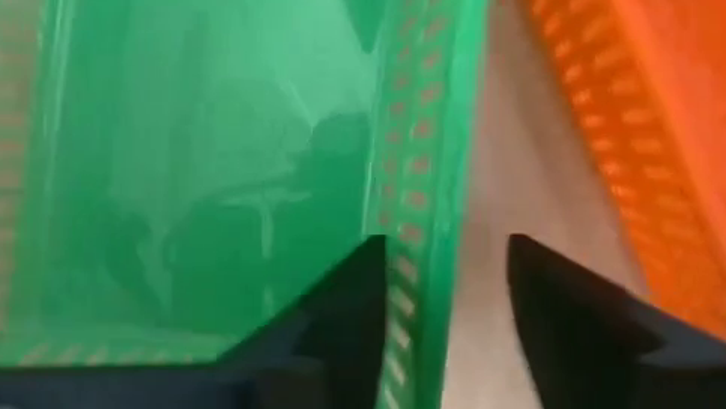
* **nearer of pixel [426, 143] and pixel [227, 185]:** pixel [426, 143]
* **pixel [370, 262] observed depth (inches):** 4
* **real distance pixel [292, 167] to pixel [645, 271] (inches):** 4
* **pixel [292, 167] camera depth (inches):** 5
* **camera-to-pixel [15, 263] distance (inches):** 5
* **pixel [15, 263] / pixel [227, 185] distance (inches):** 2
